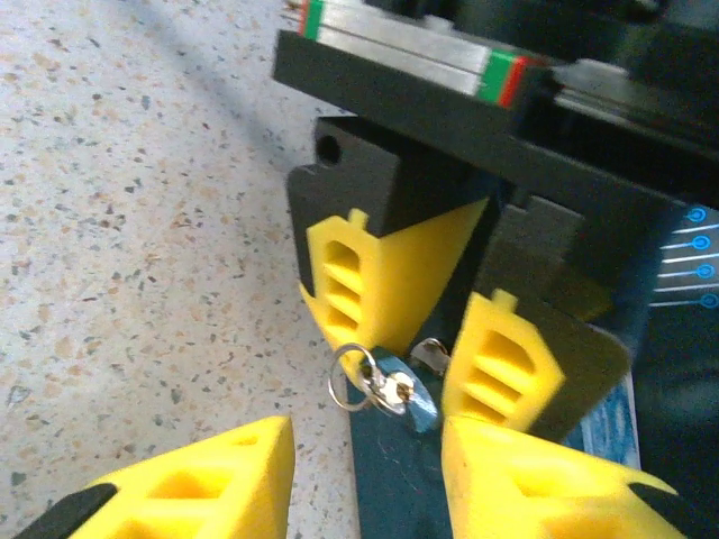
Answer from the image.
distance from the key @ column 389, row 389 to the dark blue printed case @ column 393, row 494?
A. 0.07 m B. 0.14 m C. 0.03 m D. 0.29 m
A
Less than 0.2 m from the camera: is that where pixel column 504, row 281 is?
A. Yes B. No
A
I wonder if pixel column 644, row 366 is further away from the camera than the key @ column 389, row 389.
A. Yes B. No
A
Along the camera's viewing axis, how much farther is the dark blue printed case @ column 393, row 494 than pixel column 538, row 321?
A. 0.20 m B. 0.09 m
B
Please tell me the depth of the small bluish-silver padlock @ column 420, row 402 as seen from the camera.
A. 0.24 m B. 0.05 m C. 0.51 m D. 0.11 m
D
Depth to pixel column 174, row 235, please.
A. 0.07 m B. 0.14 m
B
